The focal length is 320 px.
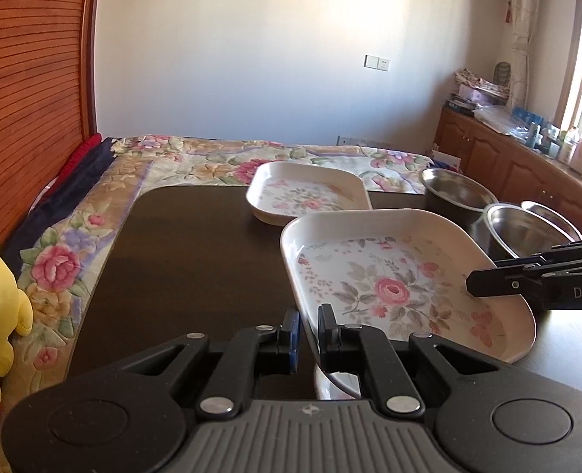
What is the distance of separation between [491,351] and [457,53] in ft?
7.77

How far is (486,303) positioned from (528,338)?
0.144 ft

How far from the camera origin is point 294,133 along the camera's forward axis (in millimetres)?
2048

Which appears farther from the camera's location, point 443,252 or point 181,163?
point 181,163

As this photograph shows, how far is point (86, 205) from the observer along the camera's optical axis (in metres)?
0.71

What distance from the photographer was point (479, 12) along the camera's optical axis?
60.92 inches

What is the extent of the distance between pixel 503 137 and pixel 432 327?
1.79 metres

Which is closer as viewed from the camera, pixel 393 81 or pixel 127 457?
pixel 127 457

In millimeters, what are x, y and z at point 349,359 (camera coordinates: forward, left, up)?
(97, -19, -41)

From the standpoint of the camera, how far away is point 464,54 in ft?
5.77

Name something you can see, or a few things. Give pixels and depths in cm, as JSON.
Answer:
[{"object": "bed", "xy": [169, 166], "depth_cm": 104.0}]

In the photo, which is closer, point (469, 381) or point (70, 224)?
point (469, 381)

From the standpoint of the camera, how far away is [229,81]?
5.883 ft

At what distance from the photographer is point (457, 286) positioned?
198 millimetres

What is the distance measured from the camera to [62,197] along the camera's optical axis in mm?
703

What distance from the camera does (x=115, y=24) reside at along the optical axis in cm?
143.0

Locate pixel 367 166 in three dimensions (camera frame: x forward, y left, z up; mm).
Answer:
(1261, -313, 291)

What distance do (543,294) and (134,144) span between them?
1329 millimetres
